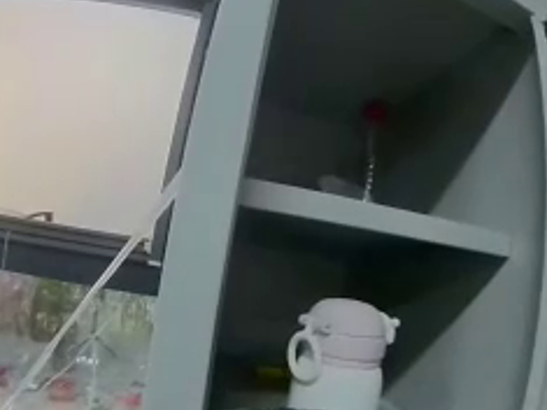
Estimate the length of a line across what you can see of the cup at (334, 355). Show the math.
Physical size ≈ 6.8 cm
Edges: (290, 346), (381, 366)
Apparent size = √((381 - 290)² + (366 - 346)²) = 93 px
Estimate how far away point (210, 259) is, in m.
0.174
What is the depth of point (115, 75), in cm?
94.7
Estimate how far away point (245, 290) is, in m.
0.587
